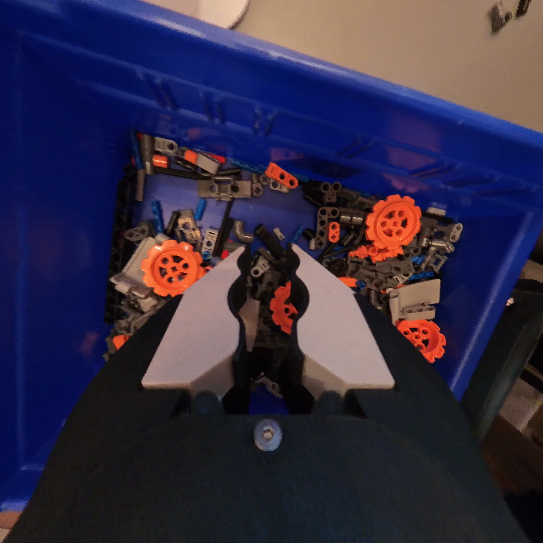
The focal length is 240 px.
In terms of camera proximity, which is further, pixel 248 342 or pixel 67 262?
pixel 248 342

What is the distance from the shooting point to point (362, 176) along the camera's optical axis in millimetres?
152

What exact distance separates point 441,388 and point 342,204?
14.8 cm

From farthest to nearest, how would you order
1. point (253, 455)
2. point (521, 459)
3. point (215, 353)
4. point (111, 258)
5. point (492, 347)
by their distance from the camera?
point (521, 459) → point (492, 347) → point (111, 258) → point (215, 353) → point (253, 455)

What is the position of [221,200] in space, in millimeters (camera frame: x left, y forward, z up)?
(38, 177, 53)

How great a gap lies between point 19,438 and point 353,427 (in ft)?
0.557

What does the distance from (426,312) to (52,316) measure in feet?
0.827

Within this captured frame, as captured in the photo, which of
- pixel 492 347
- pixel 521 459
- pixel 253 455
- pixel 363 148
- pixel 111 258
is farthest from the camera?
pixel 521 459

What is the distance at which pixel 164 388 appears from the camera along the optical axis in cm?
6.2

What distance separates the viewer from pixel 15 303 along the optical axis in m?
0.104

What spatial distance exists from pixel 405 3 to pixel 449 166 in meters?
0.138

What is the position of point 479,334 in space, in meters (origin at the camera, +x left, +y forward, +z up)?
(-0.153, 0.174, -0.046)

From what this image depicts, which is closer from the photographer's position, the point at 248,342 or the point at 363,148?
the point at 363,148

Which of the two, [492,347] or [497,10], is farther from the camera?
[492,347]

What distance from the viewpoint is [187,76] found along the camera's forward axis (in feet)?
0.291

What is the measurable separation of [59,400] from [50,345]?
0.041 m

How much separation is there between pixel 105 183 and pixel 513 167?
8.49 inches

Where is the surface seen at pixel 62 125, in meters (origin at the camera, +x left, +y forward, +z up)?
(0.097, 0.109, 0.067)

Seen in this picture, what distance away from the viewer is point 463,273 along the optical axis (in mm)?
189

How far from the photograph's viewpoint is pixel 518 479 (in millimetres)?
307

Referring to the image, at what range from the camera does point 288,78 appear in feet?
0.264

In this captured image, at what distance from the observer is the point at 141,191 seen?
0.164 metres

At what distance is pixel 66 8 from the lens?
0.069 m
